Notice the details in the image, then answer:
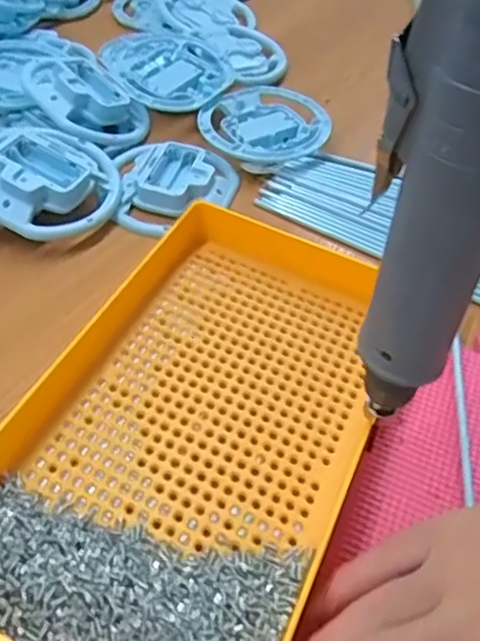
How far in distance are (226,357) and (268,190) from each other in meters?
0.171

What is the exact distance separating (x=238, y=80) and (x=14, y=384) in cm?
32.9

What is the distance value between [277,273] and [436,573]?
0.192 m

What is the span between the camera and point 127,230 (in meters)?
0.427

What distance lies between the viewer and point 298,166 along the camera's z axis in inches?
18.77

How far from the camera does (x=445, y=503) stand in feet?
1.028

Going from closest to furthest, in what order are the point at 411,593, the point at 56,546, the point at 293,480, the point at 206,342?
the point at 411,593, the point at 56,546, the point at 293,480, the point at 206,342

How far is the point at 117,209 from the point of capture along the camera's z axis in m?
0.429

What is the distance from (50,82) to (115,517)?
0.329 metres

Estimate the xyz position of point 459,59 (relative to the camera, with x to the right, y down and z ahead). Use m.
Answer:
(0.054, -0.064, 0.146)

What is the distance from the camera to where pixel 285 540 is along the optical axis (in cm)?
28.6

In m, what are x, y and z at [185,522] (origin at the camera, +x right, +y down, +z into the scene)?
(-0.024, 0.088, 0.288)

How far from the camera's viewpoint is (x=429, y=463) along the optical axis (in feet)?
1.071

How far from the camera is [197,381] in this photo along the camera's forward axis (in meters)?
0.333

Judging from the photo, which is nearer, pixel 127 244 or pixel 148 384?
pixel 148 384

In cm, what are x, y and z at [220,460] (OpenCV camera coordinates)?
(-0.9, 6.5, 30.7)

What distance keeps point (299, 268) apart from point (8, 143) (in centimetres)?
21.1

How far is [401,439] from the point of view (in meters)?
0.334

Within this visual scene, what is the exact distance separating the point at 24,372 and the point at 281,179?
23.2 cm

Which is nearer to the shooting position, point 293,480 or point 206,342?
point 293,480

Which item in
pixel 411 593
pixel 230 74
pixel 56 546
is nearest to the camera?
pixel 411 593

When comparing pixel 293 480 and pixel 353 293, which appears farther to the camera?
pixel 353 293

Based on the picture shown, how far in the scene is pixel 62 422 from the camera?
0.316 meters
